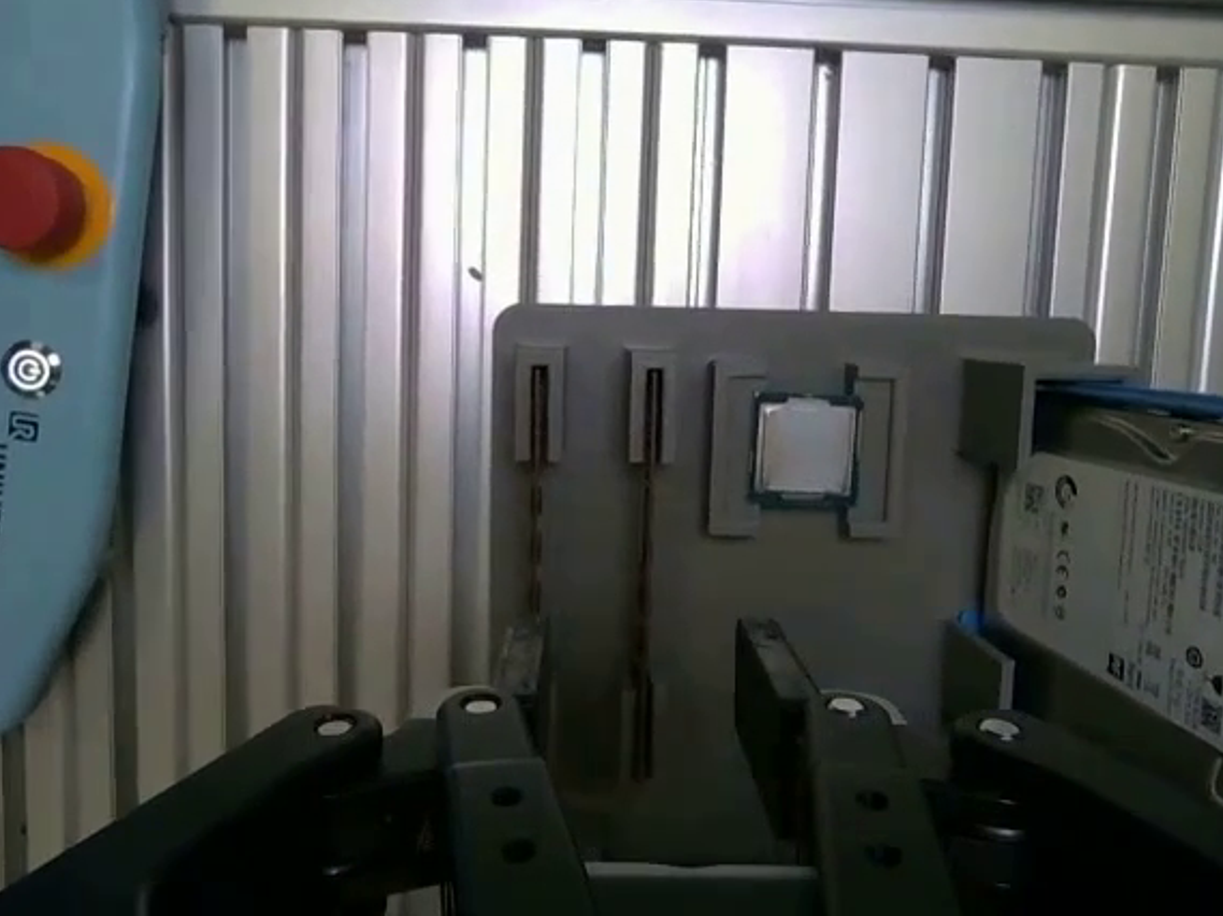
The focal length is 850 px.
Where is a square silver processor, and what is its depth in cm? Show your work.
Position in the image: (804, 446)
Edge pixels: (802, 499), (809, 396)
Span in pixels = √((809 - 802)² + (499 - 396)²) = 103 px
Real span ≈ 3.4 cm
Depth = focal length · real span / span in pixels = 850 · 3.4 / 103 = 28.1 cm
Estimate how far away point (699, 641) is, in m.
0.294
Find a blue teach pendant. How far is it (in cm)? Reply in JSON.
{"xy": [3, 317], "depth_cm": 25.3}
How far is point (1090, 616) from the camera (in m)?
0.237
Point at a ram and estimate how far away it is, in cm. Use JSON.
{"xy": [648, 594], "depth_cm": 28.9}
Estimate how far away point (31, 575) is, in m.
0.261
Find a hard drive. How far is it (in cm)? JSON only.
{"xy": [1140, 573], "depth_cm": 21.8}
